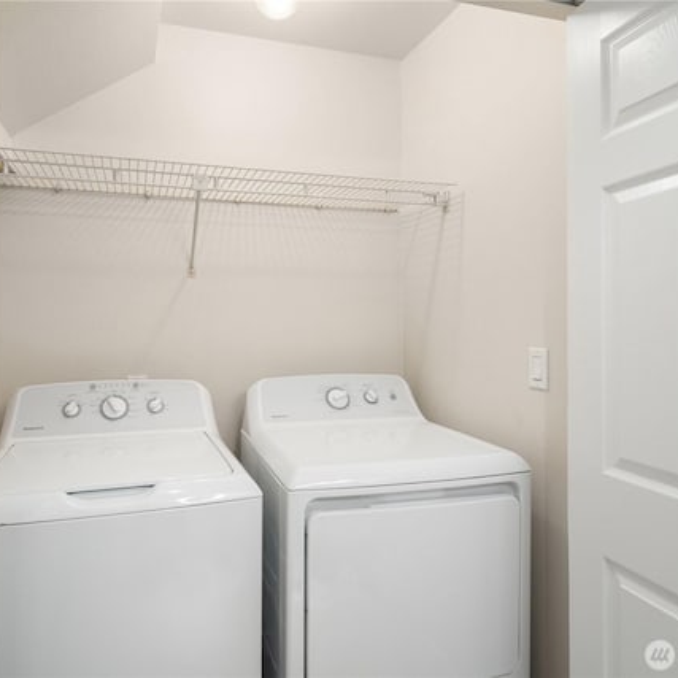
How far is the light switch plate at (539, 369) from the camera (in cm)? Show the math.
Edge pixels: (538, 346), (538, 389)
Real size ≈ 13.5 cm
Size in the image = 389 - 346 = 43 px
Focal length ≈ 500 px
Distance from the camera = focal length * real size / size in the image = 500 * 13.5 / 43 = 157.0 cm
